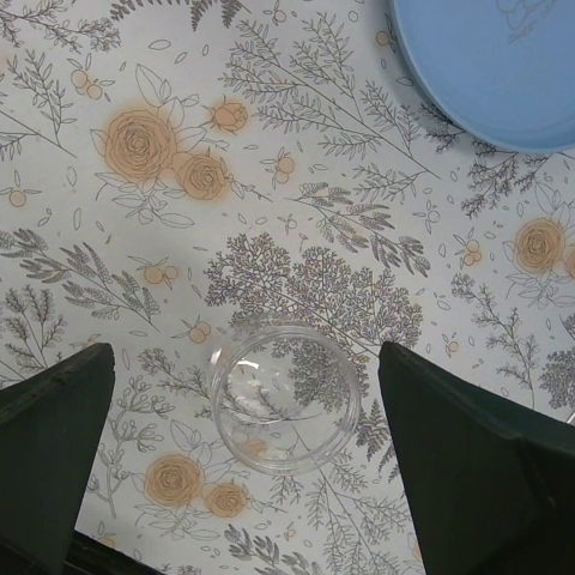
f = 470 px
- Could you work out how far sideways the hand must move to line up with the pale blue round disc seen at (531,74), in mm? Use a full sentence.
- The arm's lateral step to align the jaws with the pale blue round disc seen at (531,74) is 181 millimeters to the right.
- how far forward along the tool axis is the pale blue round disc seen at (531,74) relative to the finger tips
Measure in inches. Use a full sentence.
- The fingertips would draw level with the pale blue round disc seen at (531,74) after a forward move of 8.6 inches.
